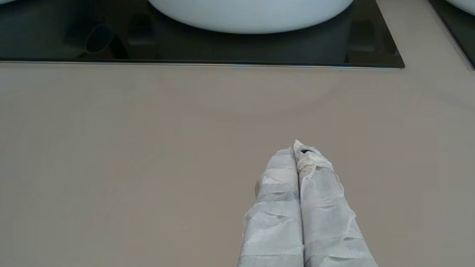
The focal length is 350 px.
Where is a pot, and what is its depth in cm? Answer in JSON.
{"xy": [235, 7], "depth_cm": 40.7}
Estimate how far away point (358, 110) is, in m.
0.357
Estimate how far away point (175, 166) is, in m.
0.311
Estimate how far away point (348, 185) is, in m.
0.296
